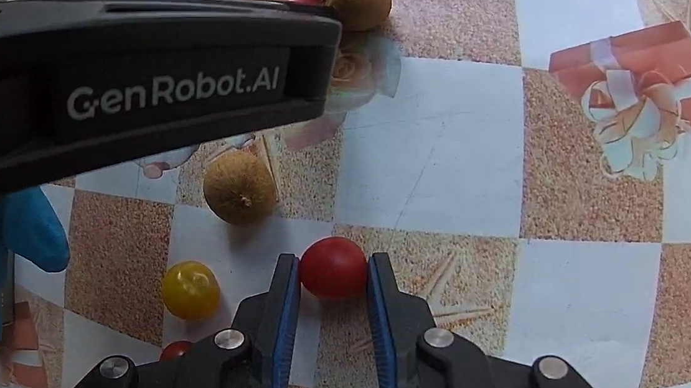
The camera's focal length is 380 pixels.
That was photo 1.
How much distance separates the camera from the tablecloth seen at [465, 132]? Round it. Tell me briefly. I'd say 13 cm.
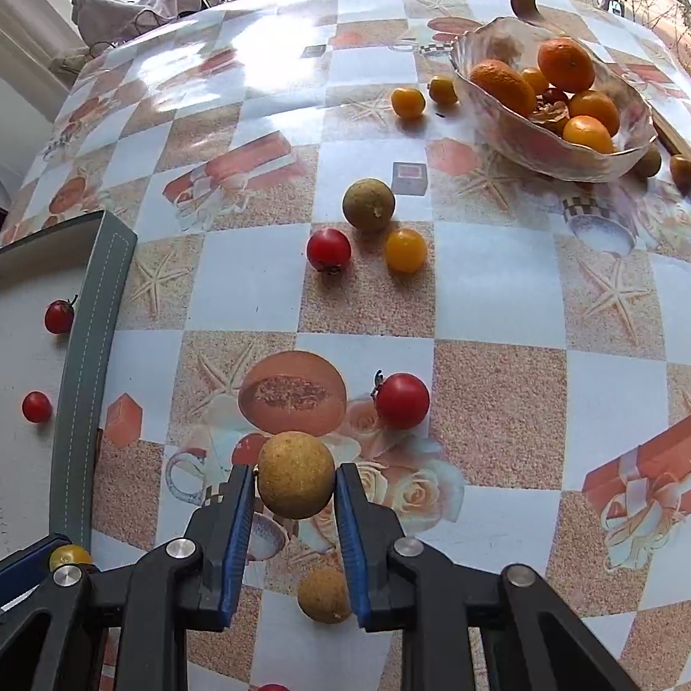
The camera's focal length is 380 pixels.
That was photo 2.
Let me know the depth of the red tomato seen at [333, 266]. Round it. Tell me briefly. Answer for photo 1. It's roughly 11 cm from the lens.
